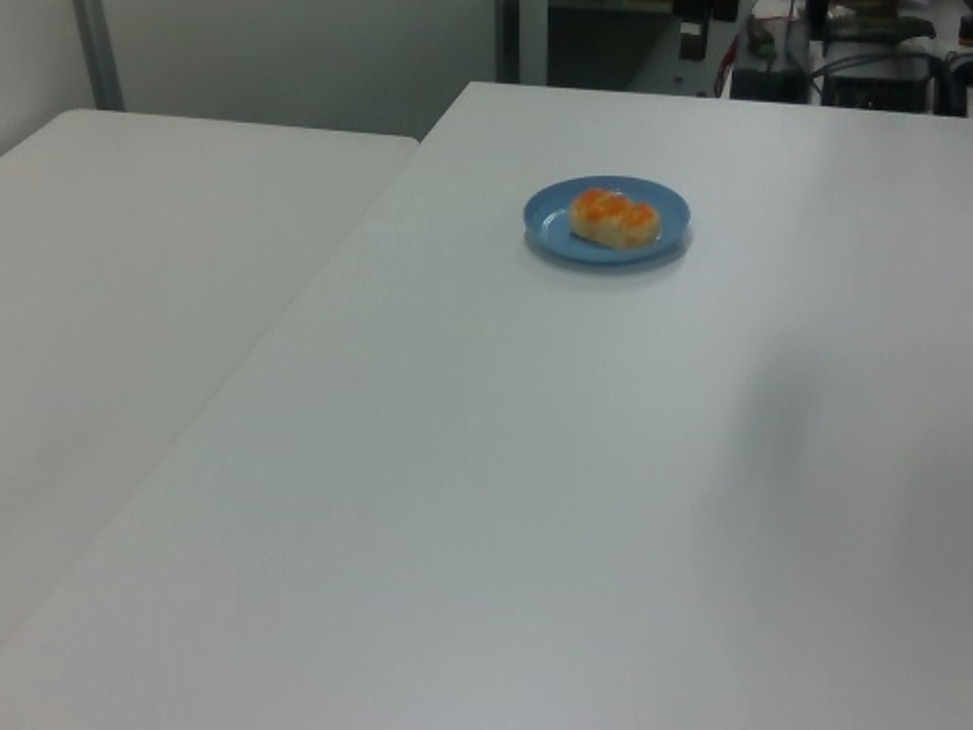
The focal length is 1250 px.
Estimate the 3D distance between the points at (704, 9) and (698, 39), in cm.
3.5
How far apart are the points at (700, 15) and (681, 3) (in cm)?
2.0
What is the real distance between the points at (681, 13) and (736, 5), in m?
0.123
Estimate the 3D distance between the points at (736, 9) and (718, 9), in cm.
1.7
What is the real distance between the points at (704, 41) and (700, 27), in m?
0.017
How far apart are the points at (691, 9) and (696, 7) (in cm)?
0.4
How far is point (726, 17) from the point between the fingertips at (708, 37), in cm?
4.4
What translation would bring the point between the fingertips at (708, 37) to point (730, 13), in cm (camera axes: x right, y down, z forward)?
2.6, -2.9, 2.2
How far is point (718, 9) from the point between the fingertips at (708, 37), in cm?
4.5
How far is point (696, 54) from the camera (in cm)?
108.2
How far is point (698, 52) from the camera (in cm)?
108.2
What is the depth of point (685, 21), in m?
1.068
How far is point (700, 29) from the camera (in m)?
1.068
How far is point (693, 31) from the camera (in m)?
1.072
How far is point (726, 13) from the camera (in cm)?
114.9
